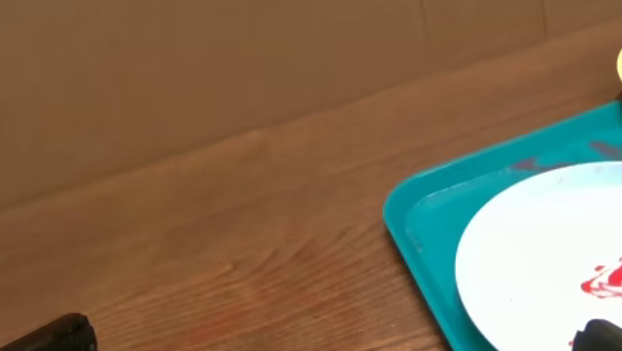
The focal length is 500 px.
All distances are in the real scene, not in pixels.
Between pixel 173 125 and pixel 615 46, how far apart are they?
0.523 m

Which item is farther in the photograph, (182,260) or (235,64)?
(235,64)

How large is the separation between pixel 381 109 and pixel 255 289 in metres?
0.281

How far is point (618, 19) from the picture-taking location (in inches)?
22.99

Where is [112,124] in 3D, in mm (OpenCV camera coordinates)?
(-244, -63, 621)

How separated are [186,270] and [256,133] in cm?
23.6

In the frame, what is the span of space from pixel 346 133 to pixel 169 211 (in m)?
0.203

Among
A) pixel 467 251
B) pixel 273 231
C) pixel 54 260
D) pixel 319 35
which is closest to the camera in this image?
pixel 467 251

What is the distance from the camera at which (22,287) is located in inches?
19.04

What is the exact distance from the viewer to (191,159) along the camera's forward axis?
0.613 meters

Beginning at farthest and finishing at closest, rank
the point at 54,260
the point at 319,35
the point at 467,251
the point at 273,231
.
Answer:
1. the point at 319,35
2. the point at 54,260
3. the point at 273,231
4. the point at 467,251

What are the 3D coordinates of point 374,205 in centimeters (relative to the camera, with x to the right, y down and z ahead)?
(5.4, 2.5, 41.9)

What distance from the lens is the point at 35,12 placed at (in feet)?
1.820

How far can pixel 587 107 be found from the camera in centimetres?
44.1

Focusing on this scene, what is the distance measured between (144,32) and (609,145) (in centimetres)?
48.8

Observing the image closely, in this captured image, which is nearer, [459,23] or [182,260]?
[182,260]

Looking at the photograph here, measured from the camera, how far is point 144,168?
63.0 cm

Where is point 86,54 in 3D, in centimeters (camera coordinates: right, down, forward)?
(-25.8, -14.0, 57.9)

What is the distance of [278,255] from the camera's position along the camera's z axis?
0.401 m

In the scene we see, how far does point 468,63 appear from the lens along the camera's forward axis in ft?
1.982

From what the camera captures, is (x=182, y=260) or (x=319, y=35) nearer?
(x=182, y=260)

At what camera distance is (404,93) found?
0.587 meters

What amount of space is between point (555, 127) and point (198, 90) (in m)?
0.402
